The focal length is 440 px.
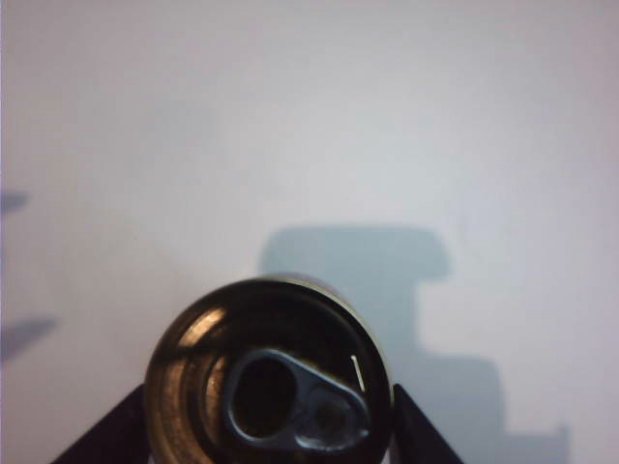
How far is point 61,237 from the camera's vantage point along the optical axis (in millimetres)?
222

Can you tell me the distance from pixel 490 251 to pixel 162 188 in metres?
0.166

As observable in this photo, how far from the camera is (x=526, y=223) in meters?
0.214

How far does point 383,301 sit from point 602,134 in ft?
0.462

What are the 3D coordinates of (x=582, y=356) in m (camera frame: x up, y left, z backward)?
(-0.056, -0.120, -0.197)

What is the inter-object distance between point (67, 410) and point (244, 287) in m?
0.151

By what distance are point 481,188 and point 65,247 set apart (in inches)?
8.24

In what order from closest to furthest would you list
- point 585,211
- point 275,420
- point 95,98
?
1. point 275,420
2. point 585,211
3. point 95,98

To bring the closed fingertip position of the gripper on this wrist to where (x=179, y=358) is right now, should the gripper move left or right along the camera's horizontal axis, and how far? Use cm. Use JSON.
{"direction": "left", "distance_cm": 2.2}

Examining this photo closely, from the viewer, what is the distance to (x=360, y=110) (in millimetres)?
233

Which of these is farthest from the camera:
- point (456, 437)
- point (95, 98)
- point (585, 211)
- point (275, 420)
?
point (95, 98)

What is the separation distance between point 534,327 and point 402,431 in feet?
0.461

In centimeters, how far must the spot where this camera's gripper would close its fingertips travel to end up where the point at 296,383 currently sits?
0.7

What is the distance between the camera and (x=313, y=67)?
24.1 centimetres

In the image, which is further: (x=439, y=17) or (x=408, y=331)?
(x=439, y=17)

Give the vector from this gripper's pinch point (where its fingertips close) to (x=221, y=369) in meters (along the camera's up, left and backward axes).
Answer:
(0.005, 0.013, -0.006)

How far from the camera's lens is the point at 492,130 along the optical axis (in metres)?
0.227

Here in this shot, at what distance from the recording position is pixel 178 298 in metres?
0.212

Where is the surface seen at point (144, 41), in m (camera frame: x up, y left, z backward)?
(0.107, 0.096, -0.250)

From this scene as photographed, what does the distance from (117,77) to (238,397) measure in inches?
8.27

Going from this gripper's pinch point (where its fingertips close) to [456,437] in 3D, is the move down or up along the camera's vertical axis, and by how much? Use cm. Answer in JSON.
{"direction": "down", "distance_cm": 5.2}

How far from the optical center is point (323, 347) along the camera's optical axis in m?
0.103

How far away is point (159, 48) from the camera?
24.8cm

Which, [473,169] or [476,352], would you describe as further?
[473,169]

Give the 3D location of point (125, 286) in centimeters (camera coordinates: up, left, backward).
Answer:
(-2.7, 9.2, -21.4)

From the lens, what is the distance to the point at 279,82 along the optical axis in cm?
24.0
